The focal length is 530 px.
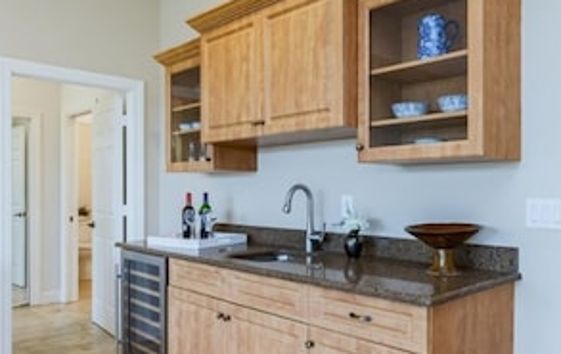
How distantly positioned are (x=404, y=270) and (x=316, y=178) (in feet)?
3.16

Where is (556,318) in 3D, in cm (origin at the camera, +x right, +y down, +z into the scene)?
(106, 54, 187)

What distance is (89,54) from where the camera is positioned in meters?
4.18

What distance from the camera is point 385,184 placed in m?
2.56

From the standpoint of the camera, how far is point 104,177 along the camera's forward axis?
4.84m

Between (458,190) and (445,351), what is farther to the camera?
(458,190)

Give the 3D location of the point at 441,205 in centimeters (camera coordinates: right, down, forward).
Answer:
(74, 13, 229)

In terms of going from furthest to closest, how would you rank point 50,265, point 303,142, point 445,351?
point 50,265 → point 303,142 → point 445,351

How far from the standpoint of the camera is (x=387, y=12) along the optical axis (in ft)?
7.38

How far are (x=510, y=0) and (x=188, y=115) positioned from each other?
2.34 m

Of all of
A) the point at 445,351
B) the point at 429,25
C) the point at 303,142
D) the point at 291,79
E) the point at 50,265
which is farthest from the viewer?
the point at 50,265

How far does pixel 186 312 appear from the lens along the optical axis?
2773mm

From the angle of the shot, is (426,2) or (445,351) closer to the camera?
(445,351)

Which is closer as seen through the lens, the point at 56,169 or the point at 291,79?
the point at 291,79

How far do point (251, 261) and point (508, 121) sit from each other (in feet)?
4.41

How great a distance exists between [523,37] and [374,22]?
0.63 metres

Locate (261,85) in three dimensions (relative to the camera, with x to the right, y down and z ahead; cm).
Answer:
(-8, -47, 275)

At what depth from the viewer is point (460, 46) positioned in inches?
78.7

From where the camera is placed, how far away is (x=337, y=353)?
191 cm

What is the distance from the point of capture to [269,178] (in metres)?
3.36

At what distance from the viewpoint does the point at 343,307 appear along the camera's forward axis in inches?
74.6

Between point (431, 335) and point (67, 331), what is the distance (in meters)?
3.88

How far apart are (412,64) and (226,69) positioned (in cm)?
123
